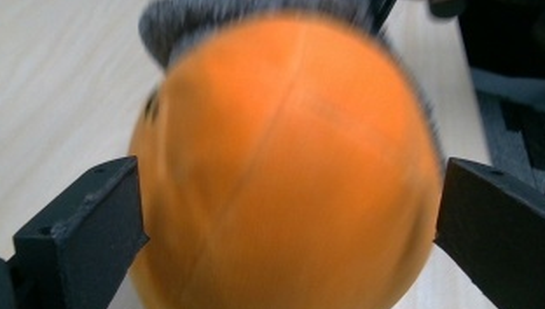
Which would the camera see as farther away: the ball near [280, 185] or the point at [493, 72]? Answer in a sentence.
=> The point at [493, 72] sits farther back.
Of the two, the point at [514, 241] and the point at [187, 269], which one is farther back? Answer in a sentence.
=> My answer is the point at [187, 269].
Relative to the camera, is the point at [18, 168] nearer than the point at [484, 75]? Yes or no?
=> Yes.
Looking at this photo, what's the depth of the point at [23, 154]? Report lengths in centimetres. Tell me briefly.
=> Around 23.3 cm.
